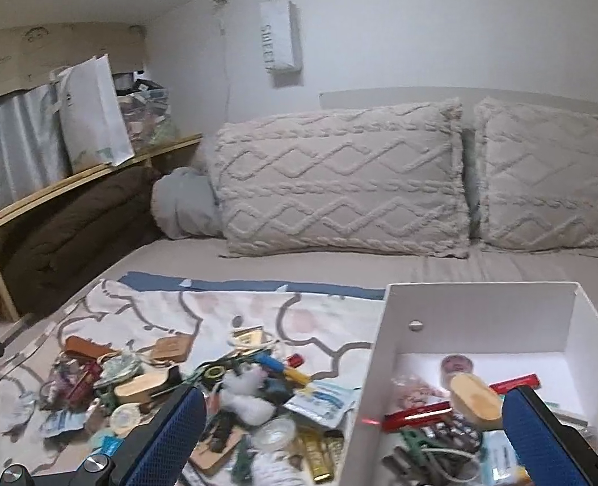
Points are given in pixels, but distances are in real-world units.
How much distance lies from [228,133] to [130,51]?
36.60 inches

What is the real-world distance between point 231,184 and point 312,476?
0.774 m

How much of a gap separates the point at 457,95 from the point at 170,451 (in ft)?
4.195

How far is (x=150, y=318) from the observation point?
2.229ft

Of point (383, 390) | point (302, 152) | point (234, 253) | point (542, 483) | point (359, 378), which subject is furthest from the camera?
point (234, 253)

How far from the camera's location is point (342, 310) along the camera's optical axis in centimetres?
55.0

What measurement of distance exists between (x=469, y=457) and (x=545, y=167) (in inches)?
27.78

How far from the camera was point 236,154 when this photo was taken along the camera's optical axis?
934mm

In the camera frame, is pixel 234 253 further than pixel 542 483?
Yes

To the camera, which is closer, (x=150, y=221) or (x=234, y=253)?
(x=234, y=253)

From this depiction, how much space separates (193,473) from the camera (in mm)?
321

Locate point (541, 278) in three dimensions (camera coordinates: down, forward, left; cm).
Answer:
(6.1, 58.9, -49.1)

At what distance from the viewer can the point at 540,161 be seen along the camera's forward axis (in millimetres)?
665

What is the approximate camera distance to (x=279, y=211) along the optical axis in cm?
89.7

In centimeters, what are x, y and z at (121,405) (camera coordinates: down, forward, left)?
(21.8, 41.9, 26.5)

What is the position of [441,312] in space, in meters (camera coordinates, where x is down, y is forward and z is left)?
(0.090, 0.429, -0.187)

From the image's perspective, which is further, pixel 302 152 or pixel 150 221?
pixel 150 221

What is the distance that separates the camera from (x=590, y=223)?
62.0 cm

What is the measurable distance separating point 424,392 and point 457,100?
72.3 cm

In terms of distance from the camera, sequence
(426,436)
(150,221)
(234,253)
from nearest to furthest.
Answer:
(426,436) → (234,253) → (150,221)

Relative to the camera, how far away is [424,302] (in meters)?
0.433

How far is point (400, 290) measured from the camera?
438 millimetres

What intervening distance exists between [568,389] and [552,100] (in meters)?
1.081
